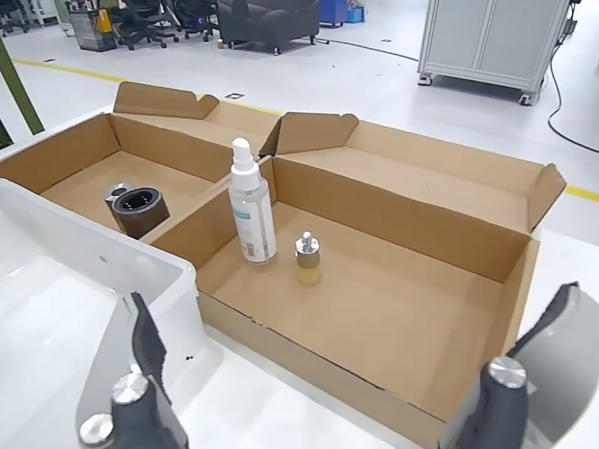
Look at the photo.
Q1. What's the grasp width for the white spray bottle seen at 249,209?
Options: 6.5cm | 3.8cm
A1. 3.8cm

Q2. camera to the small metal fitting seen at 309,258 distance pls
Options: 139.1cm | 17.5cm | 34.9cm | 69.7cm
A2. 34.9cm

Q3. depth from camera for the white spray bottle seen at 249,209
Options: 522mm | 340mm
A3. 340mm

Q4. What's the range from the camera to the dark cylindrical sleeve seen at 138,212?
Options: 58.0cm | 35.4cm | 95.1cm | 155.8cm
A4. 35.4cm

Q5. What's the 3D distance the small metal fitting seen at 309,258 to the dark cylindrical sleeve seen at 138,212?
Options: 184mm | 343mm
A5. 184mm

